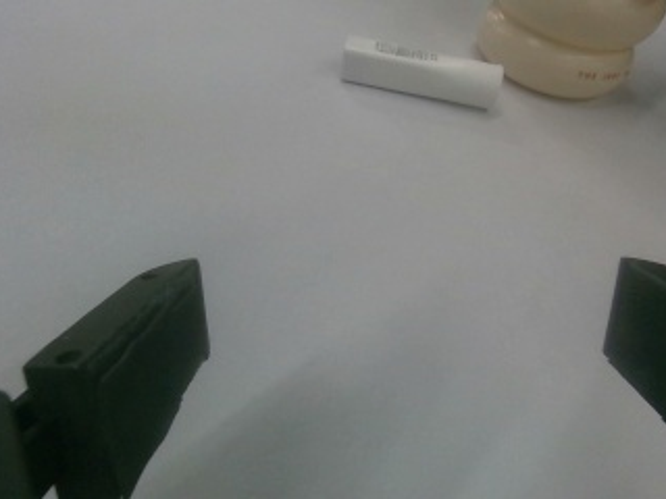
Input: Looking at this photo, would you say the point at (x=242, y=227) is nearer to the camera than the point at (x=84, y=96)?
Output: Yes
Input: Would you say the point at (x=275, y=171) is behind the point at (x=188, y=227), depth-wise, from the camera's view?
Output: Yes
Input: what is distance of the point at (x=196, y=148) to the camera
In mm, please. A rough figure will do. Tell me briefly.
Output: Maybe 204 millimetres.
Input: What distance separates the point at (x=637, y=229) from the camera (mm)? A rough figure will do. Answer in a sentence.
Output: It's roughly 205 millimetres from the lens.
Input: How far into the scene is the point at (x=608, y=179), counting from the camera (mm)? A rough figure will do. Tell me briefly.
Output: About 229 millimetres.
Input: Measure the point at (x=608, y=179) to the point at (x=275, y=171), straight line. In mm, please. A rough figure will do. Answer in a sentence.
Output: My estimate is 173 millimetres.
